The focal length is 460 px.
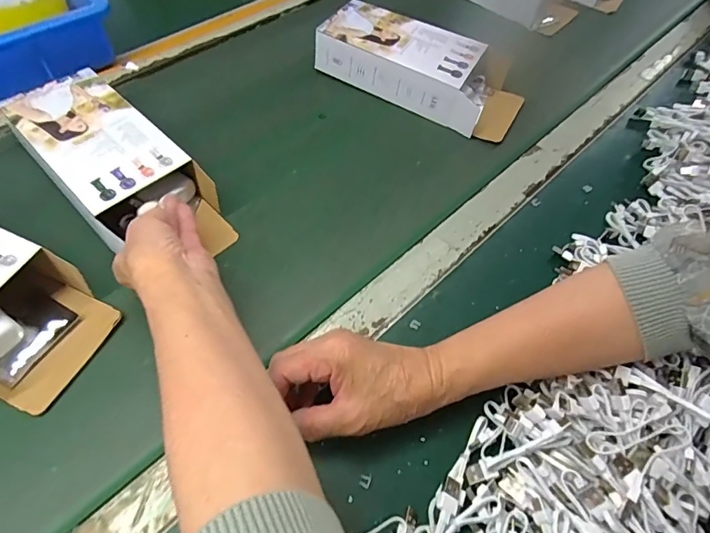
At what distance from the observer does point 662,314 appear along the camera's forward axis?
1.008 feet

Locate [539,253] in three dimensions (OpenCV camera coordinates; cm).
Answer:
(17.9, -1.3, 43.9)

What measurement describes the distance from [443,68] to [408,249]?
0.229 metres

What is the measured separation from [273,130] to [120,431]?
0.346 meters

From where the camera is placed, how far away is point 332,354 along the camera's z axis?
0.311 meters

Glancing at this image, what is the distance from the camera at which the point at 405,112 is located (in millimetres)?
547

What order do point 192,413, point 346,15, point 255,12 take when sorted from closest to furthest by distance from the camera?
point 192,413 → point 346,15 → point 255,12

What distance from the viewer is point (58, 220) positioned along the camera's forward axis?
0.449 m

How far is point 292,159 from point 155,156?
0.142 meters

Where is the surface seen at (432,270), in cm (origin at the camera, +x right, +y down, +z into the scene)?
(7.4, 0.3, 43.0)

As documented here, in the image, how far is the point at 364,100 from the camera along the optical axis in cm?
56.4

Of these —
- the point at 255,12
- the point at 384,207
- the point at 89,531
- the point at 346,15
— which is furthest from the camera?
the point at 255,12

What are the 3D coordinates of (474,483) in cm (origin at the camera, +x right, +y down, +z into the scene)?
(8.4, 15.2, 32.5)

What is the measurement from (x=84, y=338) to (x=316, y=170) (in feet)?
0.883

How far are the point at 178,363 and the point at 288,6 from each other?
586 millimetres

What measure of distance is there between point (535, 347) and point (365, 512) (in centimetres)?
16.3

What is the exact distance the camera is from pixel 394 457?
0.342m

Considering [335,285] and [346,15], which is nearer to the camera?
[335,285]

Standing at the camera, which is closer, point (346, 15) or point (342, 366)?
point (342, 366)

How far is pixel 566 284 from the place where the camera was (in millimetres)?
335

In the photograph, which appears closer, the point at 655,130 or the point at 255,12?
the point at 655,130

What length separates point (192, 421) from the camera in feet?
0.770

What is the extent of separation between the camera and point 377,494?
32.7 centimetres
